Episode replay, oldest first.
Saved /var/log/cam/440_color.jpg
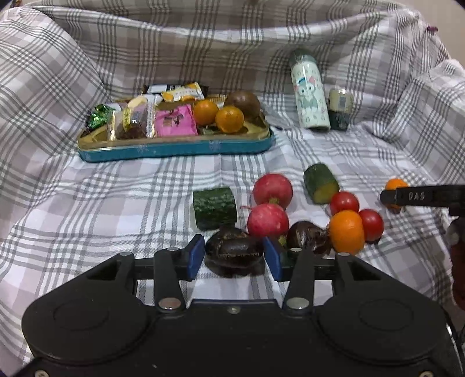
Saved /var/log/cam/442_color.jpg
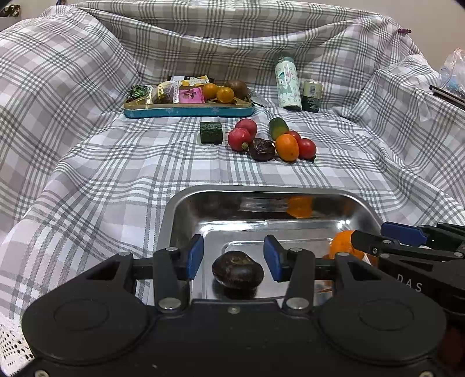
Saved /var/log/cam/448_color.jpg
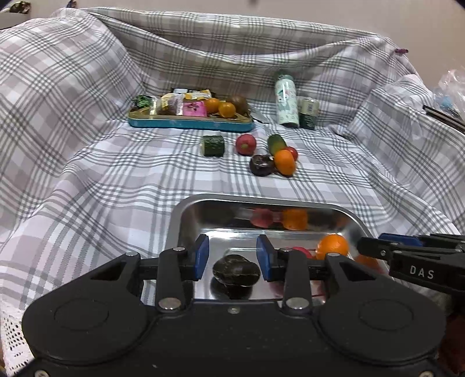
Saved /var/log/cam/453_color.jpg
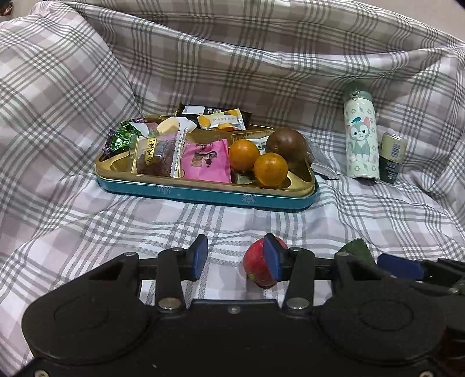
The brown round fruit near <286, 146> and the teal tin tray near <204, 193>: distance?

About 125 mm.

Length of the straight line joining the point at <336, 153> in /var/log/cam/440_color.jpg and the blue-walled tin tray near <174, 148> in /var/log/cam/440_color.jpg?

About 263 mm.

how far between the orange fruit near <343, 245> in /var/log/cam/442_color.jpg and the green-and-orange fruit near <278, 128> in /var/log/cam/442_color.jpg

About 252 mm.

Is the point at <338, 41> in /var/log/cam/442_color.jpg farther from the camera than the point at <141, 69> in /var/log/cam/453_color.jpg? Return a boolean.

True

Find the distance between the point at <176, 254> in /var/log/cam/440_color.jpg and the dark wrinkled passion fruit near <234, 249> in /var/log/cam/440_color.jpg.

About 50 mm.

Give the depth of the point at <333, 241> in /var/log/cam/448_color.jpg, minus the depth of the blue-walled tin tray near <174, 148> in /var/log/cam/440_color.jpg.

-54 mm.

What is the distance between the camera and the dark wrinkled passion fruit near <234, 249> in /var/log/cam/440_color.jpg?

About 143 mm.

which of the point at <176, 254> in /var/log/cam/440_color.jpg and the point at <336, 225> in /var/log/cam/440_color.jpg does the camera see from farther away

The point at <336, 225> in /var/log/cam/440_color.jpg.

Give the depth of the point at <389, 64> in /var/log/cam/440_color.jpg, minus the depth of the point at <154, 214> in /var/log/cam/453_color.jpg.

115 mm.

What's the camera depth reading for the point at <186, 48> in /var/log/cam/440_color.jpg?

About 361 mm.

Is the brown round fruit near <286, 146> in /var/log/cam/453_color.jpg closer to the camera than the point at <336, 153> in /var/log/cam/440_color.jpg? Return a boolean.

True

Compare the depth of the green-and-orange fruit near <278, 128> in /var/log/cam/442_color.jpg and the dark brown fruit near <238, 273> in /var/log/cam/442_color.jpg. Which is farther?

The green-and-orange fruit.

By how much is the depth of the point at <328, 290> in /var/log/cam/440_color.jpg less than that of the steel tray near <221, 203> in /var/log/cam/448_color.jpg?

106 mm.

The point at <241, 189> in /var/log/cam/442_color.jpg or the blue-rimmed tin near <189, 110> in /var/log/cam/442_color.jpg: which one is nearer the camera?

The point at <241, 189> in /var/log/cam/442_color.jpg.

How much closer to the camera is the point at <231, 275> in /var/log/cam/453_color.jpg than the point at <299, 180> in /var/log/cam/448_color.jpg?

177 mm.

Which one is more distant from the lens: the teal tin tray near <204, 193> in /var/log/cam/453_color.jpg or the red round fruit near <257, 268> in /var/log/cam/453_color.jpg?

The teal tin tray.

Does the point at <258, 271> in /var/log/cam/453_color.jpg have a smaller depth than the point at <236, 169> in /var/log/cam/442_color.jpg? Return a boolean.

True

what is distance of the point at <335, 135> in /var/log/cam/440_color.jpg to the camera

About 404 mm.

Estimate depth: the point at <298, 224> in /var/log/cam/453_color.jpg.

About 242 mm.

